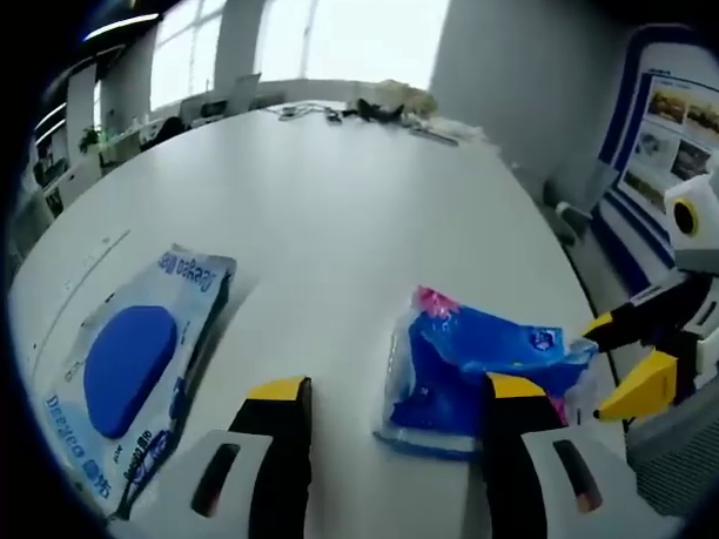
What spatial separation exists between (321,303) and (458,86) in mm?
2087

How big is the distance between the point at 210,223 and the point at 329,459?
9.85 inches

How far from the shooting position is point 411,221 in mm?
269

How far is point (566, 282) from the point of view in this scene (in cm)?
21.8

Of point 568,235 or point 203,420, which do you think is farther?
point 568,235

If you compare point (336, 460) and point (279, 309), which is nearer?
point (336, 460)

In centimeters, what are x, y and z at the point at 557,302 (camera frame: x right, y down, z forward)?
(19.8, 3.3, 19.2)

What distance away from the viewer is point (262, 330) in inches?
5.99

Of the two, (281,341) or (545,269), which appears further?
(545,269)

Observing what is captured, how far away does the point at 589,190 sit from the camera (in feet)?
4.083

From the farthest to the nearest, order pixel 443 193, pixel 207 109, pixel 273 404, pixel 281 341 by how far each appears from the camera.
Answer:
pixel 207 109 → pixel 443 193 → pixel 281 341 → pixel 273 404

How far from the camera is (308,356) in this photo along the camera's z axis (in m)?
0.142

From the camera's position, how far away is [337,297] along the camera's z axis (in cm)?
17.9

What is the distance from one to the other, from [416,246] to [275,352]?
160mm

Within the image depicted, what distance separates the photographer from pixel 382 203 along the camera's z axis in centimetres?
29.4

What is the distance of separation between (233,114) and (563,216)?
238.7 cm

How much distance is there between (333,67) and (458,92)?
1089 mm

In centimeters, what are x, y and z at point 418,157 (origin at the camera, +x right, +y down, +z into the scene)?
(11.8, -23.3, 47.2)

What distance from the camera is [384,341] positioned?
0.508ft

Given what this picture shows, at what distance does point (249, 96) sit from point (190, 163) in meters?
1.483

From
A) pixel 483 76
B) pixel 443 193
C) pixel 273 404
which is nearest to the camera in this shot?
pixel 273 404

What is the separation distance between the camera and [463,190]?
0.366 meters

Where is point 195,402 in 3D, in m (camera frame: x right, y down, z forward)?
(-0.099, 0.076, 0.107)
